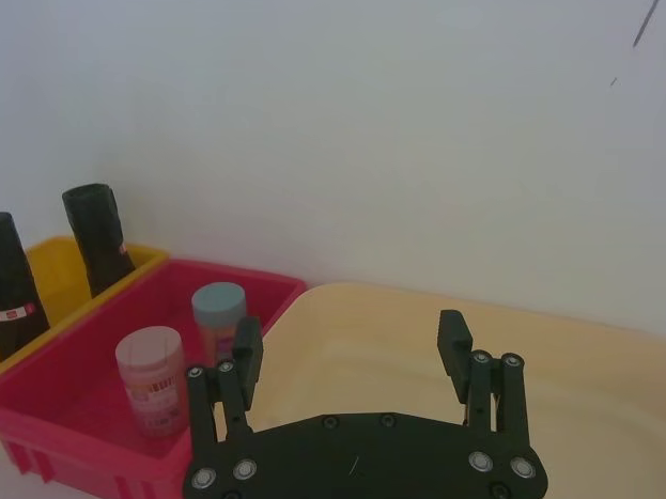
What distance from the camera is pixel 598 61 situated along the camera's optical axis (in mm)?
286

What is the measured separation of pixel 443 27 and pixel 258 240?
0.285 meters

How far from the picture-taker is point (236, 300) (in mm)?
393

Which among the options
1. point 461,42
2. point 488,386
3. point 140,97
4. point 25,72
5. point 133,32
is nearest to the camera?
point 488,386

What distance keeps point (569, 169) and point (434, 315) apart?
17.5 cm

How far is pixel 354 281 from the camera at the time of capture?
17.86 inches

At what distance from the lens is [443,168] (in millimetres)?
364

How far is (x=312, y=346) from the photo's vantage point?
1.415ft

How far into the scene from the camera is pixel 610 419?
0.357 metres

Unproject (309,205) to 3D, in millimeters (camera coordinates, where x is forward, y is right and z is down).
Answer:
(436, -24, -45)

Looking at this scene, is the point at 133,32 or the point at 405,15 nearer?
the point at 405,15

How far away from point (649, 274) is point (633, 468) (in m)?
0.152

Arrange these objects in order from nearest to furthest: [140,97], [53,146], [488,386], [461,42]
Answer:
[488,386]
[461,42]
[140,97]
[53,146]

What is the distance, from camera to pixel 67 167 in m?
0.543

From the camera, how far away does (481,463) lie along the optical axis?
0.103m

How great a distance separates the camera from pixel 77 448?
266mm

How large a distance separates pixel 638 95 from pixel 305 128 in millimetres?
262

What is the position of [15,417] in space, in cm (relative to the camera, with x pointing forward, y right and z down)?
(28.6, -21.8, 11.5)

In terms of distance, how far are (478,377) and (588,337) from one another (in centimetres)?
28.6

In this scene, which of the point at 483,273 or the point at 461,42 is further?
the point at 483,273

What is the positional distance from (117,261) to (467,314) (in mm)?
374

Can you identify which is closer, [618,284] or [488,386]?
[488,386]

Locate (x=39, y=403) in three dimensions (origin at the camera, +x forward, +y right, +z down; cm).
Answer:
(34.8, -24.6, 12.9)
